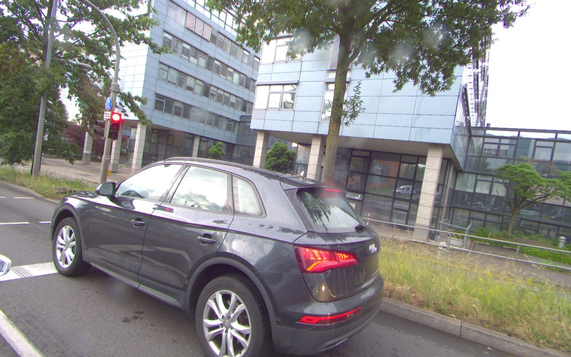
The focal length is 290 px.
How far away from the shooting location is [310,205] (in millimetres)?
2587

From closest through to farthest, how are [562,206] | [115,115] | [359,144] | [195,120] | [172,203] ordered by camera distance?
[172,203]
[115,115]
[359,144]
[562,206]
[195,120]

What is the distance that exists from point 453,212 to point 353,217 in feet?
98.0

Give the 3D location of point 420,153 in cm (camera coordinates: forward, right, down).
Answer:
(2073, 941, -226)

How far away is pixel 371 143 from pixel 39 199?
57.1ft

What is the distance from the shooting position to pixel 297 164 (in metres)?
27.9

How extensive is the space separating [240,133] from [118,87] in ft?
120

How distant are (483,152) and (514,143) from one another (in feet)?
7.94

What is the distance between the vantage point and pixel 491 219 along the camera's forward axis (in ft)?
88.1

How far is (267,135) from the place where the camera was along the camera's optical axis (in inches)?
911

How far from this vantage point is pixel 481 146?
2743cm

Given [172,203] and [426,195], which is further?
[426,195]

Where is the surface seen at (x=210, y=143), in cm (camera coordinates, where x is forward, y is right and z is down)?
(3714, -971, -522)

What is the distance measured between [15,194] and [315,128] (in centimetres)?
1536

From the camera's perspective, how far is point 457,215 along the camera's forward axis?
28269 millimetres

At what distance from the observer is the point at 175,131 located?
3832 centimetres

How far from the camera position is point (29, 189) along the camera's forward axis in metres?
10.7

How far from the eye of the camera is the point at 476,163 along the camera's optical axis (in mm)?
27523

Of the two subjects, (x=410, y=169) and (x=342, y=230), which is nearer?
(x=342, y=230)

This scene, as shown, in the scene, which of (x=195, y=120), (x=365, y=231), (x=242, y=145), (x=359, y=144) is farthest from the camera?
(x=242, y=145)

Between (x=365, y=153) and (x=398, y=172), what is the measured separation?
3817 mm

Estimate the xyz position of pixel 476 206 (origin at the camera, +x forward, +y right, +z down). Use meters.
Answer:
(27.44, 17.73, 1.75)

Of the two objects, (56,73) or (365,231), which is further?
(56,73)
